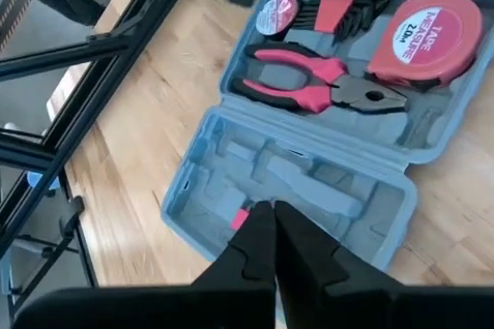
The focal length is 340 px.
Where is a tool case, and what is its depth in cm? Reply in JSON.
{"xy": [325, 160], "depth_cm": 24.0}
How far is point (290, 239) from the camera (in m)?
0.081
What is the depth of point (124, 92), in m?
0.467
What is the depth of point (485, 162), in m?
0.198
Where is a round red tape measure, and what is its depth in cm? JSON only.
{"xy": [429, 41], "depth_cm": 21.0}
